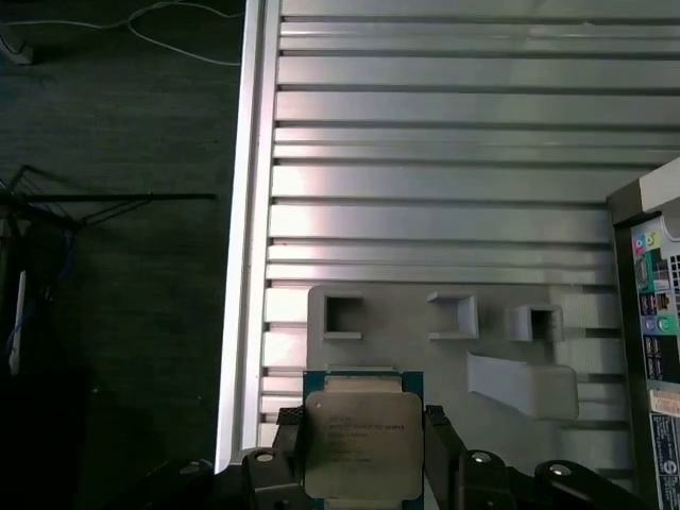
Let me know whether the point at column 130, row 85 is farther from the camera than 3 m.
No.
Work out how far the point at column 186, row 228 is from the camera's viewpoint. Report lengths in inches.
Roughly 49.7 in.
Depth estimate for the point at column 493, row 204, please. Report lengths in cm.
Roughly 40.4 cm.
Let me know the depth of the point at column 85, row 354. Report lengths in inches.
Roughly 47.3 in.
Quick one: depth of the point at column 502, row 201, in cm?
Roughly 40.1 cm.
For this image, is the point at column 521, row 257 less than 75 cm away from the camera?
Yes.
